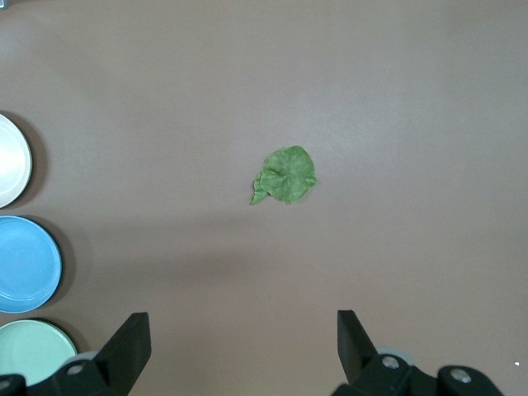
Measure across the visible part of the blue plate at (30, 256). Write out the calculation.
Real size ≈ 18.1 cm
Edges: (30, 221), (30, 309)
Size in pixels = 309 − 221 = 88 px
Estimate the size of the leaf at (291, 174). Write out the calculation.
Real size ≈ 11.1 cm
Edges: (258, 175), (314, 174)
Size in pixels = √((314 − 258)² + (175 − 174)²) = 56 px
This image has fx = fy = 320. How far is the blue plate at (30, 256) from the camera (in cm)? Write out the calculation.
Depth = focal length × real size ÷ size in pixels = 320 × 18.1 ÷ 88 = 65.8 cm
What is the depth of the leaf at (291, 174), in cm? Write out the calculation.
Depth = focal length × real size ÷ size in pixels = 320 × 11.1 ÷ 56 = 63.4 cm
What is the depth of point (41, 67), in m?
0.615
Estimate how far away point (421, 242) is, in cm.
63.3
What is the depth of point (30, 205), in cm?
64.2
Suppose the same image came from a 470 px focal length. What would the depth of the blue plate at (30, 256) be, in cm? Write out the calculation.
Depth = focal length × real size ÷ size in pixels = 470 × 18.1 ÷ 88 = 96.7 cm
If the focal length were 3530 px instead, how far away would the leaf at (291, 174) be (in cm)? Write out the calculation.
Depth = focal length × real size ÷ size in pixels = 3530 × 11.1 ÷ 56 = 699.7 cm
